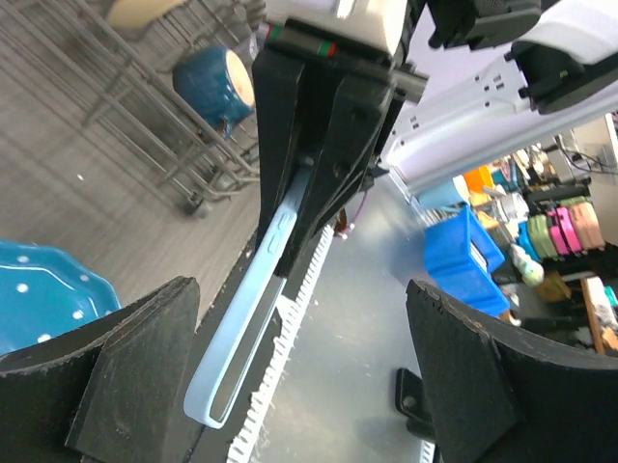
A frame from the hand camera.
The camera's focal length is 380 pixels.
Give the lateral move that would center the gripper on the blue plate at (x=50, y=294).
A: 21.5 centimetres right B: 21.5 centimetres left
B
How far away along the pointing direction is the blue plate at (x=50, y=294) from the gripper fingertips?
A: 8.3 centimetres B: 14.7 centimetres C: 4.7 centimetres D: 2.6 centimetres
A
